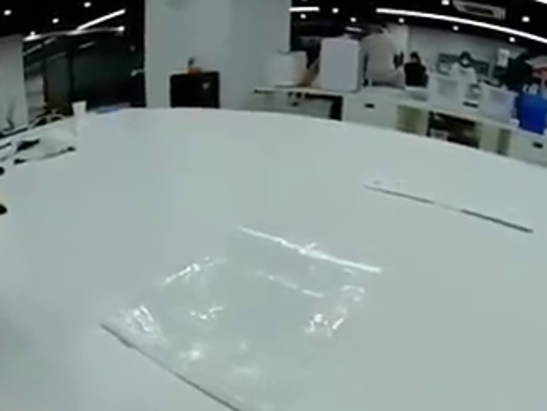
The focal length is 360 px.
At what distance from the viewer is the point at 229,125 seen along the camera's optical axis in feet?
3.630

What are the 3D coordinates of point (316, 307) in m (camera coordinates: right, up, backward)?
(0.036, -0.087, -0.296)

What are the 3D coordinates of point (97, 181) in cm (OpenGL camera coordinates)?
(-32.3, 5.1, -60.8)

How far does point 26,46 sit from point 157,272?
6191mm

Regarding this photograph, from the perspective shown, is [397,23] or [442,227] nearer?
[442,227]

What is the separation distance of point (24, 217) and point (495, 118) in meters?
2.705

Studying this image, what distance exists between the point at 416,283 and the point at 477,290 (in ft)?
0.224

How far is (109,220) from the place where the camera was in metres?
0.453

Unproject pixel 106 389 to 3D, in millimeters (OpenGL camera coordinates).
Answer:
(-117, -122, -203)

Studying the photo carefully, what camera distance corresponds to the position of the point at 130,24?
4.386m

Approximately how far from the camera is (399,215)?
48.3cm

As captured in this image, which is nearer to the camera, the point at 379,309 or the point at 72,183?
the point at 379,309

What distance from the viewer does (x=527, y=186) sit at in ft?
2.241

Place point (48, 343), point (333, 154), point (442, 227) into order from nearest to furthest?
point (48, 343) → point (442, 227) → point (333, 154)

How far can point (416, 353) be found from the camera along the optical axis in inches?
9.52

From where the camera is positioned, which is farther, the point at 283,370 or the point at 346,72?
the point at 346,72

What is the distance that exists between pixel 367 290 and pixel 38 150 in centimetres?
98.0

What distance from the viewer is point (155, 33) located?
2731mm

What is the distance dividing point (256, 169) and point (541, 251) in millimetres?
494

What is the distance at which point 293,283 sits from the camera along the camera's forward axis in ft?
1.081

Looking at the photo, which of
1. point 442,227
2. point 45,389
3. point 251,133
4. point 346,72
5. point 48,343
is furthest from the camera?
point 346,72

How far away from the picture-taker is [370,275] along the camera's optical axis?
1.127 ft

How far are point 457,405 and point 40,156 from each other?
41.14 inches
